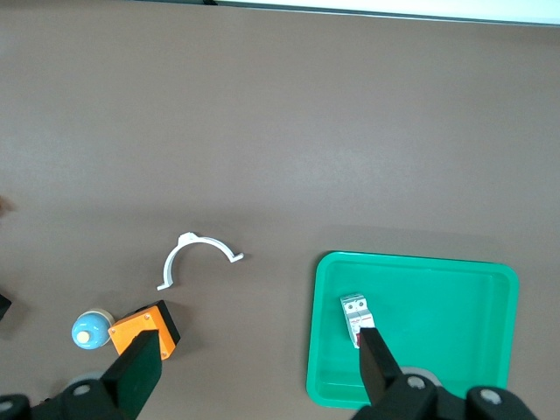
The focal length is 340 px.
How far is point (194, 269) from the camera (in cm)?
57.4
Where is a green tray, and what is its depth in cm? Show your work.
Pixel: (444, 312)
Endpoints: (311, 327), (511, 342)
Size in pixels = √((511 − 311)² + (342 − 327)²) = 201 px
True size ≈ 32.8 cm
Depth = focal length × true size / size in pixels = 340 × 32.8 / 201 = 55.5 cm
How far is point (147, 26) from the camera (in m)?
0.545
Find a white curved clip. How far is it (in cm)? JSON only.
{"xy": [189, 238], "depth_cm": 55.6}
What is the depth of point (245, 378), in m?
0.588
